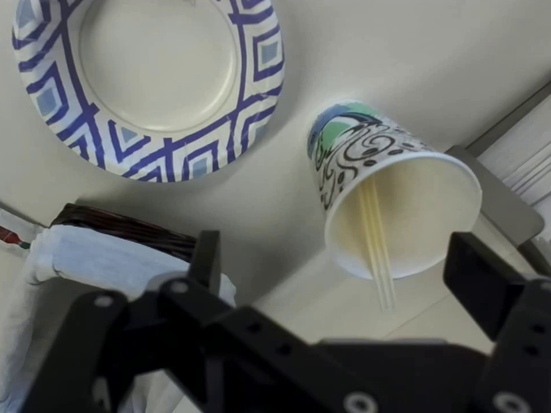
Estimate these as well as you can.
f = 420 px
- lens-to-blue-patterned paper bowl at (158,63) distance (inches): 10.7
- the spot at pixel (129,30) camera depth (inches): 10.1
- the spot at pixel (260,241) minus the napkin holder at (503,197) depth (inches): 3.1
- range to the spot at pixel (140,171) (inches): 10.9
- the spot at pixel (513,310) depth from viewpoint (inches): 4.0
- camera-to-spot at pixel (137,60) distance (inches): 10.5
- distance camera to the spot at pixel (4,279) (inches): 13.9
- the spot at pixel (294,309) distance to camera (inches): 17.3
